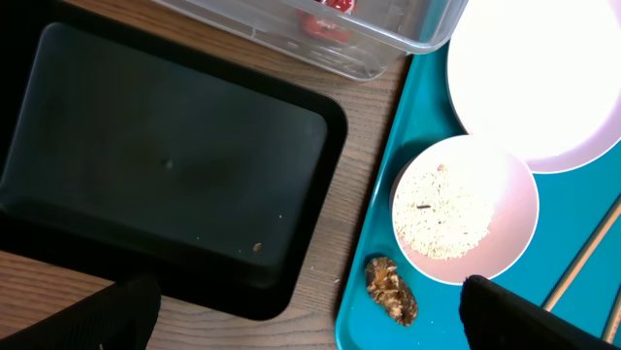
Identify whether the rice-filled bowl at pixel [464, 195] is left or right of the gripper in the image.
right
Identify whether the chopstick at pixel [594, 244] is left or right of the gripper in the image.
right
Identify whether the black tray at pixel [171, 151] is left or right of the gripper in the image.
left
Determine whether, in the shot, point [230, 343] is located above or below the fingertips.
below
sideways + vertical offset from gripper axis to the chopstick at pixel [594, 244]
27.8 centimeters right, 12.3 centimeters down
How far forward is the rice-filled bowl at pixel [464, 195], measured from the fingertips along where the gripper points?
about 17.0 centimeters
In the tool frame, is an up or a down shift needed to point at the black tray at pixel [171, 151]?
down
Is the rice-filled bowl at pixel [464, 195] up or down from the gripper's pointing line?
down
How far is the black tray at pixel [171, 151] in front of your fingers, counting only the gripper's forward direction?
about 18.1 centimeters
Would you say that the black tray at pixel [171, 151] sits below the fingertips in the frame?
no
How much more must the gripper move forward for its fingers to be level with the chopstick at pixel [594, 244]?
about 17.6 centimeters
